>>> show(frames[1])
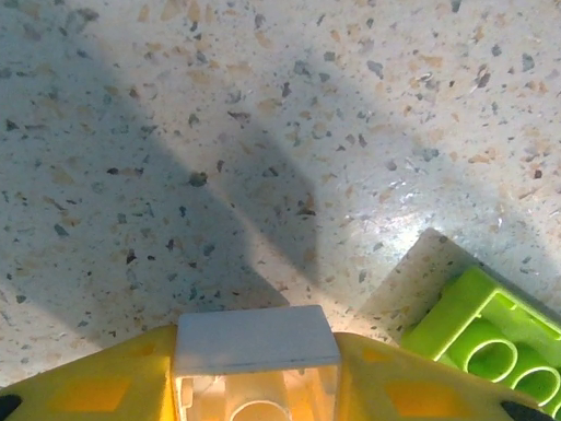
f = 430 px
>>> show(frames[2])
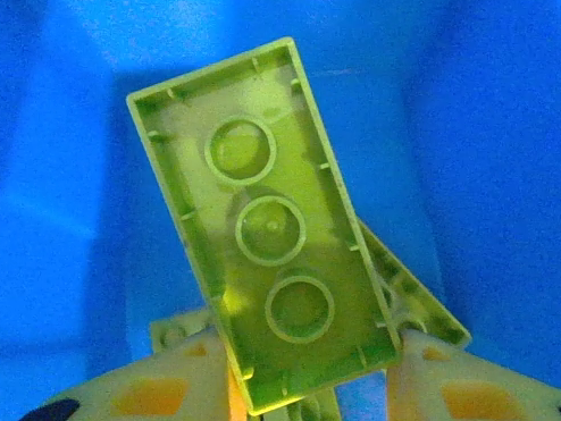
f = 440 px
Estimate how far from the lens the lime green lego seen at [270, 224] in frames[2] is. 8.3 cm.
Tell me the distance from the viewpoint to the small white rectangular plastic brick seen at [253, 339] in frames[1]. That's 8.3 cm.
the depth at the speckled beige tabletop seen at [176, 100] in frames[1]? 8.1 cm, roughly.
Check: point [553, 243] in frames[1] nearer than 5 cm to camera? No.
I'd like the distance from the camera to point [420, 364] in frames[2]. Looks like 7.4 cm.
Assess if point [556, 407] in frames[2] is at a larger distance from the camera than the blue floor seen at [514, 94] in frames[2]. No.
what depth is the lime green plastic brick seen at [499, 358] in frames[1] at Looks like 10.6 cm.
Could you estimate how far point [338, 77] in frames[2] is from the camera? 19.9 cm from the camera.
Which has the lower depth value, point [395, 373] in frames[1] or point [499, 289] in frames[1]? I'd say point [395, 373] in frames[1].
